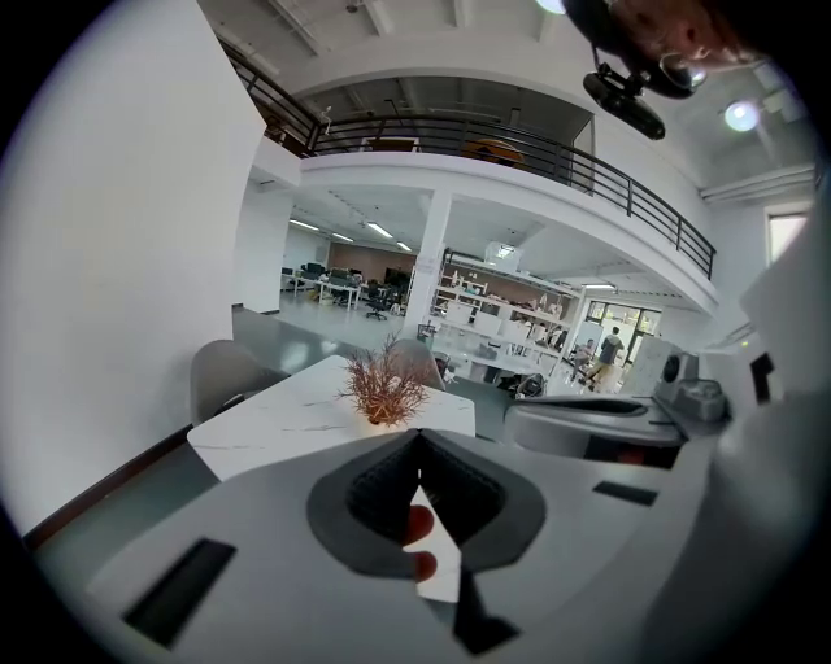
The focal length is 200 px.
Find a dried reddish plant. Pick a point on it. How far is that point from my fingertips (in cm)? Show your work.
Where the fingertips would meet: at (430, 423), depth ~ 11.0 cm
Dried reddish plant: at (384, 384), depth ~ 41.2 cm
Ahead = object depth - fingertip depth = 41.2 - 11.0 = 30.2 cm
Right of the fingertips ~ -7.6 cm
Down from the fingertips ~ 5.7 cm
Straight-line distance = sqrt(ahead**2 + right**2 + down**2) = sqrt(30.2**2 + (-7.6)**2 + 5.7**2) = 31.7 cm
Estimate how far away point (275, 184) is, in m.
2.576
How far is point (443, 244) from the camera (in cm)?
231.9
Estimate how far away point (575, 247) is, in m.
2.481
